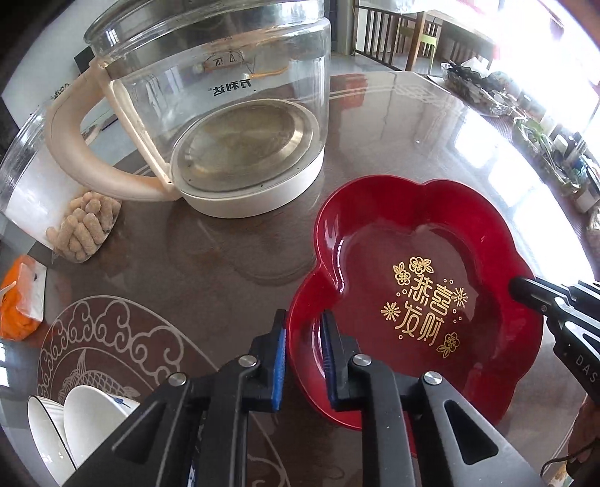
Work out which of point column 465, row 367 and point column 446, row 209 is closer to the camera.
point column 465, row 367

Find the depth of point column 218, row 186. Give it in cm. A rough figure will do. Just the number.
16

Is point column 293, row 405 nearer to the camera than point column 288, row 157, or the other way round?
point column 293, row 405

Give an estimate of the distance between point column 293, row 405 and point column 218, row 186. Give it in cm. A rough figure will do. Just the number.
16

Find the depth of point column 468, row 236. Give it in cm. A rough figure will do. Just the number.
15

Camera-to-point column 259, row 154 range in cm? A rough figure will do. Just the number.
16

